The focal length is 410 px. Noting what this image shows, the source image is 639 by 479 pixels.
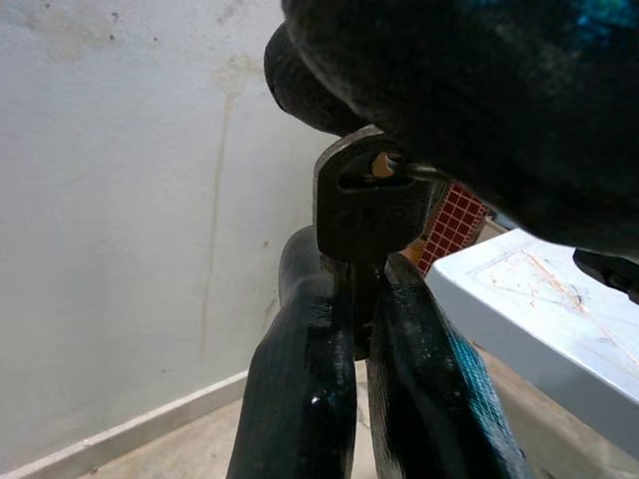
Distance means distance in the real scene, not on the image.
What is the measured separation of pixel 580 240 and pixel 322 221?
1.52 inches

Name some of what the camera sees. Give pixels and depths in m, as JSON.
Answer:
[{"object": "dark key", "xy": [365, 206], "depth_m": 0.068}]

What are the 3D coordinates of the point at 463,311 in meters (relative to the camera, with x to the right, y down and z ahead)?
(0.134, 0.071, 0.392)

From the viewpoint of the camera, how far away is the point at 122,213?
0.60 metres

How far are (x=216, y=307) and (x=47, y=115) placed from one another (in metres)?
0.47

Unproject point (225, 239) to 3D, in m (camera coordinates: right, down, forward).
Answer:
(-0.192, 0.002, 0.766)

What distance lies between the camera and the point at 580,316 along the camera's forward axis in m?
0.40

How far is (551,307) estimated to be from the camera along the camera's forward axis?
40.3cm

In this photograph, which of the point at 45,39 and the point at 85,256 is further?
the point at 85,256

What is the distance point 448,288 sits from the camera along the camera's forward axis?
1.308 feet

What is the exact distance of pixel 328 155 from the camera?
0.215ft

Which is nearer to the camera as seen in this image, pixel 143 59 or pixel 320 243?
pixel 320 243

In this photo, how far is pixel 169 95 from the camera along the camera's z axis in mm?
562

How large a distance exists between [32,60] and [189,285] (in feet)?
1.42

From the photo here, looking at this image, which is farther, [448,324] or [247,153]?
[247,153]

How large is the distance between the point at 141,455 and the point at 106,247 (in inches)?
20.20

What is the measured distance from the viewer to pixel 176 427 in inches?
35.88

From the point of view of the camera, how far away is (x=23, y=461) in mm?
700
